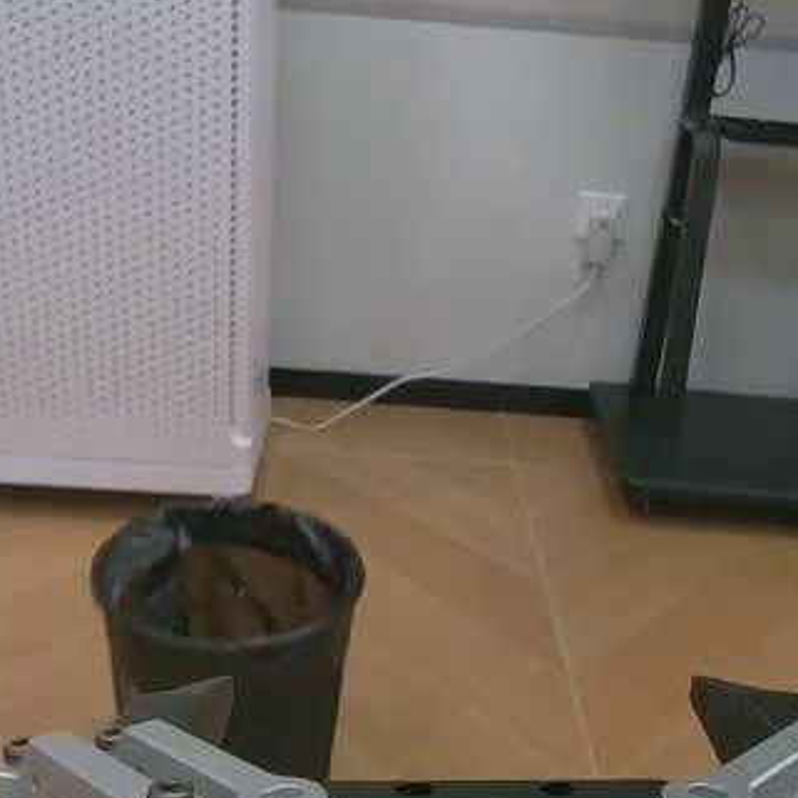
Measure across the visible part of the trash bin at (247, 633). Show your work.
True size ≈ 20.3 cm
Edge pixels: (100, 606), (344, 651)
Apparent size = sqrt((344 - 100)^2 + (651 - 606)^2) = 248 px
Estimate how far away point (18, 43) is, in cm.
113.4
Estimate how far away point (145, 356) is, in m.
1.30
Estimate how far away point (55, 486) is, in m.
1.38
